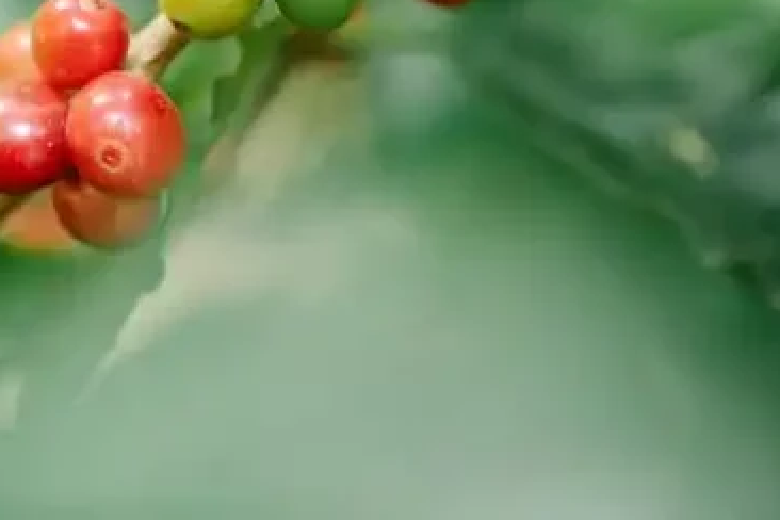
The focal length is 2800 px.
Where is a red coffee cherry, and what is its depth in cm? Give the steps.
Position in the image: (124, 135)
Edge pixels: (90, 82), (160, 188)
Span in pixels = √((160 − 90)² + (188 − 82)²) = 127 px
True span ≈ 1.4 cm
Depth = focal length × true span / span in pixels = 2800 × 1.4 / 127 = 30.9 cm
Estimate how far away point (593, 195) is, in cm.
30.9
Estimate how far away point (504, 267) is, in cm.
30.8
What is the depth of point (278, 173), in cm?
31.5
